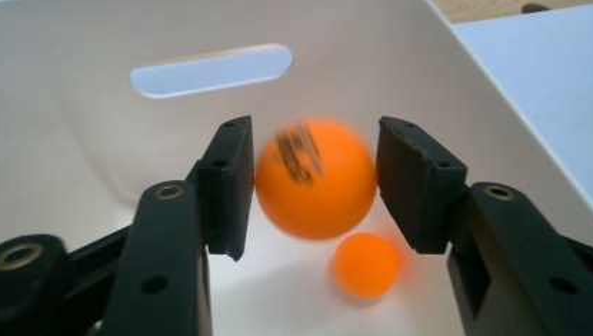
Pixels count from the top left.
A string stretched from the small orange ball at [366, 263] to the point at [536, 69] would measure 30.7 cm.
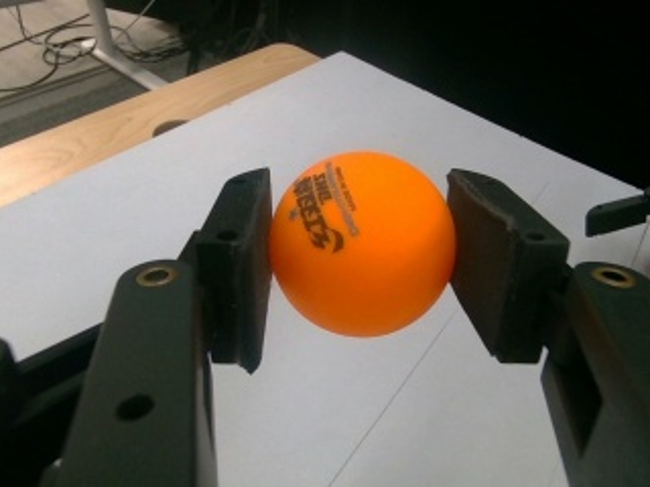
A string stretched from the ball at [362, 244] to the point at [139, 250] would measure 26.5 cm.
